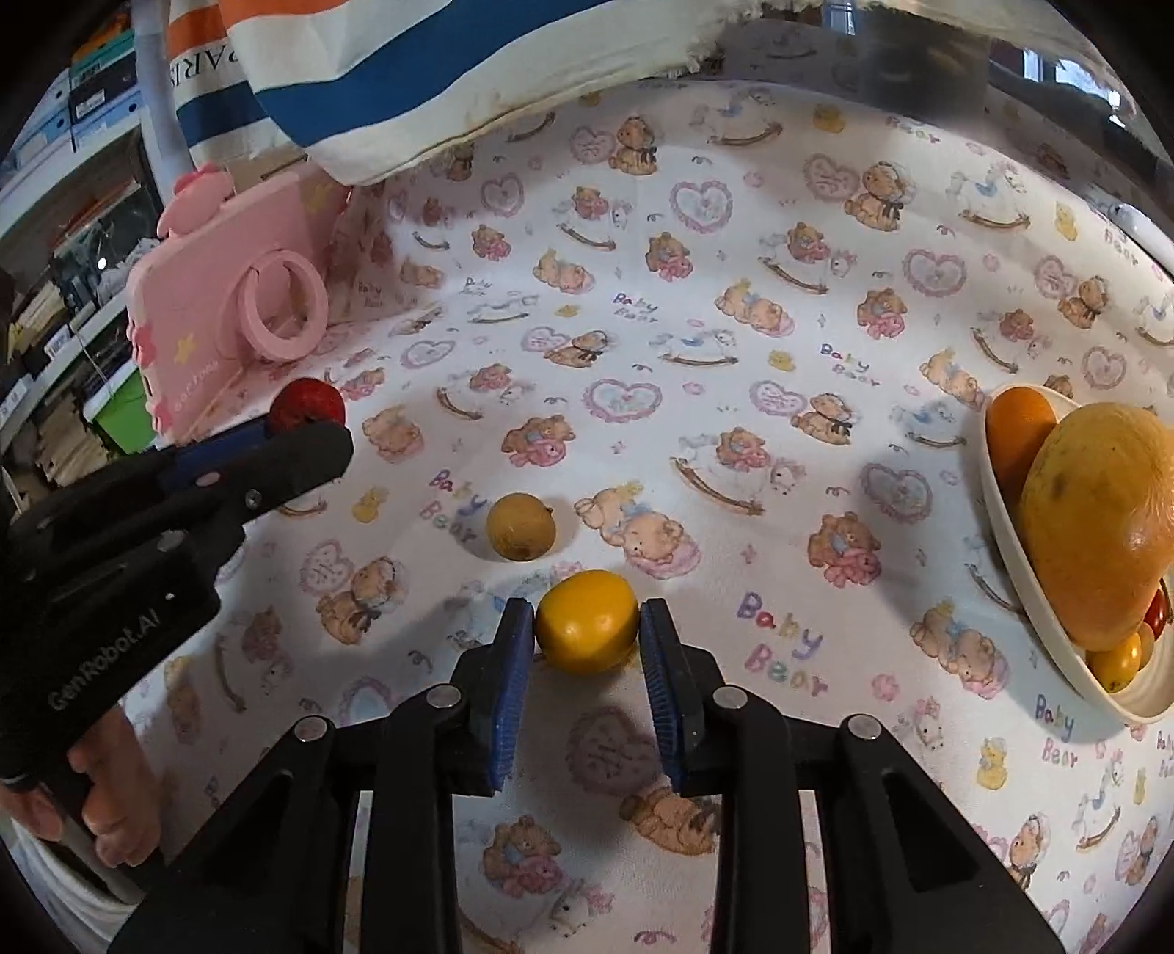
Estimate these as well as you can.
How far off is the cloth from whoever took this picture? A rough figure will do. 236 mm
Please check if the brown fruit at (x=522, y=527)'s width goes beyond 10 mm. (Y/N) Y
the depth at the brown fruit at (x=522, y=527)? A rough figure will do. 142 mm
Work out how far the yellow fruit at (x=585, y=622) is from the camera's viewpoint. A rough figure will do. 113 mm
